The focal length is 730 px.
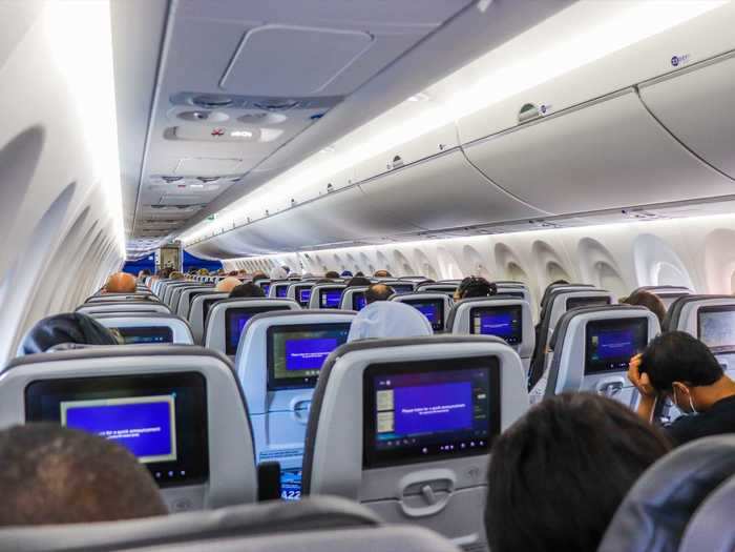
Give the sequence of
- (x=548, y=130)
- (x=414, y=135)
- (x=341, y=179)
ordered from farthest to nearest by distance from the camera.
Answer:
(x=341, y=179)
(x=414, y=135)
(x=548, y=130)

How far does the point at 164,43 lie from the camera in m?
4.62

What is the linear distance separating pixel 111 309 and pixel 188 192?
9.50 metres

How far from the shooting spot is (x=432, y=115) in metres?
8.70

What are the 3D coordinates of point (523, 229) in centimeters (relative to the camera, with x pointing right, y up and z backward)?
(238, 71, -1120)

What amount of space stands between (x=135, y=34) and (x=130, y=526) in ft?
14.0

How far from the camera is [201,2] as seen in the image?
379 centimetres

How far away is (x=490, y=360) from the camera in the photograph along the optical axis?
2.54 m

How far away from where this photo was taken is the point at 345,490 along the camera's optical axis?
90.4 inches

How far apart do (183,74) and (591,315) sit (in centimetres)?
332

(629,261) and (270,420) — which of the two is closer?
(270,420)

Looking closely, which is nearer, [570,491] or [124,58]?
[570,491]

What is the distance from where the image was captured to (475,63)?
660 cm

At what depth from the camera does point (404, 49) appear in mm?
4789

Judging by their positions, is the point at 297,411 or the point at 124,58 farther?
the point at 124,58

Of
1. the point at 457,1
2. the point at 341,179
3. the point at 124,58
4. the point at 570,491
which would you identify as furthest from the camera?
the point at 341,179

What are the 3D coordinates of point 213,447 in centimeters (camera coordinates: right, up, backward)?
(-46, -51, -219)

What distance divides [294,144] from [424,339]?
6.48m

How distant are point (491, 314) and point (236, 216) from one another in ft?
56.7

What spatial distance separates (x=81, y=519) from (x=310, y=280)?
13104mm

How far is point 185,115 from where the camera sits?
6875 mm

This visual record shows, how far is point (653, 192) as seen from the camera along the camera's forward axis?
6.86 meters

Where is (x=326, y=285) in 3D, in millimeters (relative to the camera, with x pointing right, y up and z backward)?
(-510, -116, -9008)
